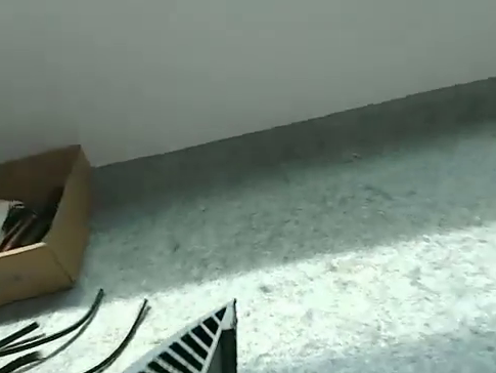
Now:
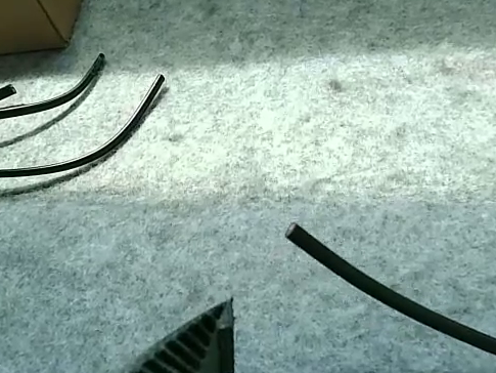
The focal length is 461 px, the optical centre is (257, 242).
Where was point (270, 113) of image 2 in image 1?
hidden
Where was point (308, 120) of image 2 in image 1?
[248, 315]
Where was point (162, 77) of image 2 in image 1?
[145, 300]
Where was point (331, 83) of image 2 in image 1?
[261, 287]
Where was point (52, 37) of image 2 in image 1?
[65, 281]
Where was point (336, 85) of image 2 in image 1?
[265, 288]
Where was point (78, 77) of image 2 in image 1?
[84, 308]
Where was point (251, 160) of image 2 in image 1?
hidden
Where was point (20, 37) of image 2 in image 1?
[42, 286]
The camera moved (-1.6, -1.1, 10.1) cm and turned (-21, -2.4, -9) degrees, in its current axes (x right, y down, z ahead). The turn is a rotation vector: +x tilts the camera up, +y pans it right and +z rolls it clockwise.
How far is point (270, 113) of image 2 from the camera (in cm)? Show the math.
In image 1: hidden, so can't triangulate
Depth ≈ 22.6 cm
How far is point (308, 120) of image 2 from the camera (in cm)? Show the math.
In image 1: (248, 315)
Lens distortion: small
With the camera's turn undone = (248, 315) rotated by (21, 2.4, 9) degrees = (270, 144)
Shift in x = 270 − 308 = -38 px
Pixels from centre = 270 − 257 = 13 px
Depth = (focal length × move right − pixels from centre × move ahead) / shift = (461 × (-1.6) − 13 × 10.1) / (-38) = (-737.6 − 131.3) / (-38) = -868.9 / (-38) = 22.9 cm
